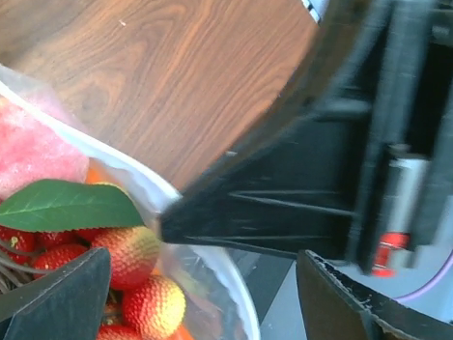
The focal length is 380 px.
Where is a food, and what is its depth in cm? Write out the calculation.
Location: (154, 306)
Opposite edges: (129, 325), (181, 292)
Size in the image = √((181 − 129)² + (325 − 292)²) = 62 px
True size ≈ 3.3 cm
Distance from the camera = focal length × true size / size in the image = 380 × 3.3 / 62 = 20.2 cm
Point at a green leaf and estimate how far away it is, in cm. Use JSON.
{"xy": [50, 205], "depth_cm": 19.4}
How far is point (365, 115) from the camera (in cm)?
12.9
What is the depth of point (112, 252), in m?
0.200
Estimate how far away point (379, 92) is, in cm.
12.2
